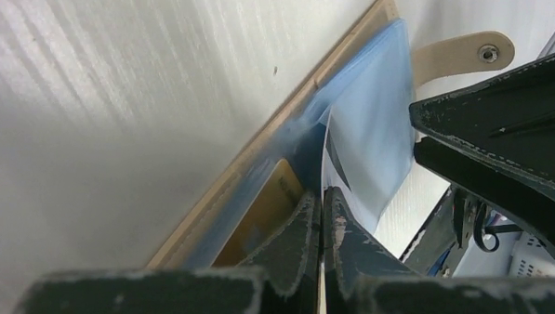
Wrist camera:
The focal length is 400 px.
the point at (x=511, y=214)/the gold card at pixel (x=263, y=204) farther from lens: The point at (x=511, y=214).
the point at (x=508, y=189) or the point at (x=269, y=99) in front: The point at (x=269, y=99).
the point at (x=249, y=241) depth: 5.2 in.
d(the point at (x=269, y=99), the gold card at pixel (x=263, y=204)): 1.4 in.
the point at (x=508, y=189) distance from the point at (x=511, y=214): 0.5 in.
